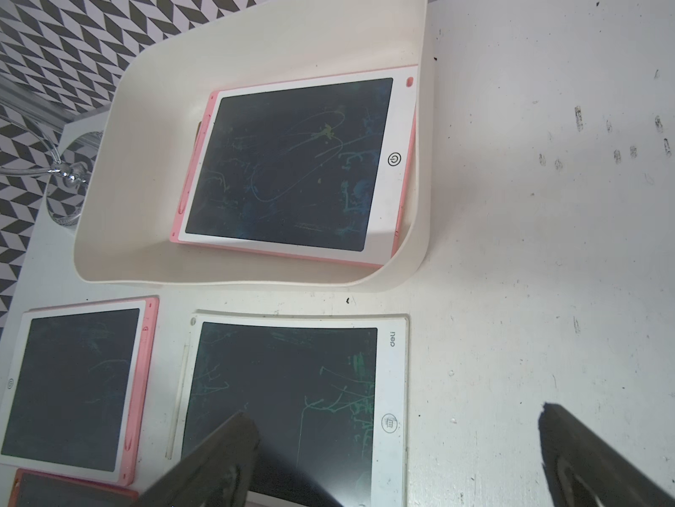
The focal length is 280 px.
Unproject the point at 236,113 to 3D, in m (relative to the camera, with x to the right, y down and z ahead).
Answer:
(-0.118, -0.156, 0.362)

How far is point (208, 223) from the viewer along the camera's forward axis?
0.34 metres

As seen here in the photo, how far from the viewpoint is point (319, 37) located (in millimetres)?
306

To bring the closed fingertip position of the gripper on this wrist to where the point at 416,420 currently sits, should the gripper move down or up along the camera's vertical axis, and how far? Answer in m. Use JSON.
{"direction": "down", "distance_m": 0.068}

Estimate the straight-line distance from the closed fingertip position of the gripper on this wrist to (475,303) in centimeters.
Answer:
15.8

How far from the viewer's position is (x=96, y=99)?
0.58 m

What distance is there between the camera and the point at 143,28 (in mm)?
430

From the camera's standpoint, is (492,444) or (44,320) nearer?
(492,444)

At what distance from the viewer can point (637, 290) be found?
6.81 inches

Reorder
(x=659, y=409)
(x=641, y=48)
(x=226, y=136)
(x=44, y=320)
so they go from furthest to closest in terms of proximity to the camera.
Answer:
1. (x=44, y=320)
2. (x=226, y=136)
3. (x=641, y=48)
4. (x=659, y=409)

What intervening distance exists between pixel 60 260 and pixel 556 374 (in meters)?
0.64

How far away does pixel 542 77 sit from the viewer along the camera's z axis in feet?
0.79

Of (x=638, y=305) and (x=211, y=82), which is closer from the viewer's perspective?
(x=638, y=305)

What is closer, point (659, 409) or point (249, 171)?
point (659, 409)

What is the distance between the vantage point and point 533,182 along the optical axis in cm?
22.0

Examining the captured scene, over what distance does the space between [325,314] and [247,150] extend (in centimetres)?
20.0

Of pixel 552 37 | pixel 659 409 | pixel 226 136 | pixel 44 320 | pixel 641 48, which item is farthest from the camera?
pixel 44 320

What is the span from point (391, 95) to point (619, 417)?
30.0 centimetres

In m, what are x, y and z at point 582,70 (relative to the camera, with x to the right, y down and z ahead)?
(0.214, -0.149, 0.227)

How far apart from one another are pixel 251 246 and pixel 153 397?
19.0 cm

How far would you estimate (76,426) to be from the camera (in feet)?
1.21

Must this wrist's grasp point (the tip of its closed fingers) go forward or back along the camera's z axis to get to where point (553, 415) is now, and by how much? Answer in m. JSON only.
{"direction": "back", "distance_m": 0.023}

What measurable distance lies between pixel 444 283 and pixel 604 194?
13.7cm

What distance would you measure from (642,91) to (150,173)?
1.683ft

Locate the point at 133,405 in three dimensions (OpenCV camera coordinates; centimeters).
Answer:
(-22.1, 15.6, 33.5)

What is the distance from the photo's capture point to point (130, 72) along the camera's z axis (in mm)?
360

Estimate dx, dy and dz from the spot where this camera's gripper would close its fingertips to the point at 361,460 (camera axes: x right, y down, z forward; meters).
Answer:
(0.007, 0.101, 0.128)
